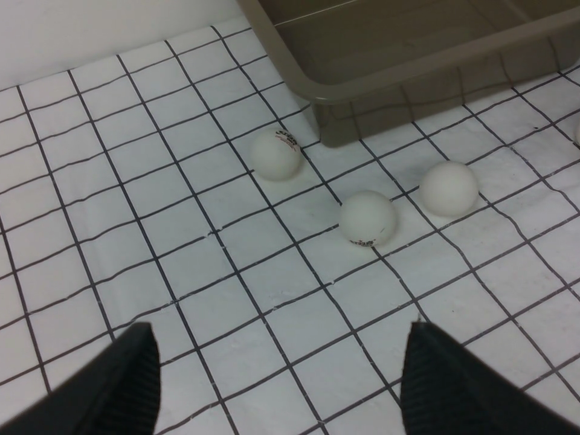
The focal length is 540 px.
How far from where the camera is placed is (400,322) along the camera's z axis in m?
0.367

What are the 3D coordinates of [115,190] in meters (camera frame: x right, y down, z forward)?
(-0.140, -0.022, 0.435)

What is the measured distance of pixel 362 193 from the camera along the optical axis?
0.390m

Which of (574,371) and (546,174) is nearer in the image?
(574,371)

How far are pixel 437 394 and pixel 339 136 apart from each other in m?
0.356

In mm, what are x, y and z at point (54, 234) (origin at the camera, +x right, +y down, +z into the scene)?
(-180, 13, 413)

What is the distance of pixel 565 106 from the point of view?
1.552 ft

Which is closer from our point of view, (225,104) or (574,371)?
(574,371)

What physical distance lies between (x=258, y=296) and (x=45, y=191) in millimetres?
201

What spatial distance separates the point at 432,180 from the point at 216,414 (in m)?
0.218

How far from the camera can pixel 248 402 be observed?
13.34 inches

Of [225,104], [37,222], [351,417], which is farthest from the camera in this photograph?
[225,104]

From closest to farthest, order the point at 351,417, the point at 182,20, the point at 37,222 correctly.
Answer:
1. the point at 351,417
2. the point at 37,222
3. the point at 182,20

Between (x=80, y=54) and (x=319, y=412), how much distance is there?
0.391 meters

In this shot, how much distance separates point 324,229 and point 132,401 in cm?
31.9

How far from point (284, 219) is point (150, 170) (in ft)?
0.398

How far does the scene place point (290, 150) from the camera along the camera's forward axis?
41.3cm

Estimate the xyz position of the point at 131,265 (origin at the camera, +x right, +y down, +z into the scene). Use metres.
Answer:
(-0.116, 0.035, 0.396)

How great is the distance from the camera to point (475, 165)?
1.445 ft

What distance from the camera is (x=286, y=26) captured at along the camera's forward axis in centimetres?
53.9

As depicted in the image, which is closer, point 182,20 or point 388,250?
point 388,250

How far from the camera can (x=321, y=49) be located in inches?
20.44

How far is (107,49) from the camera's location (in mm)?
520
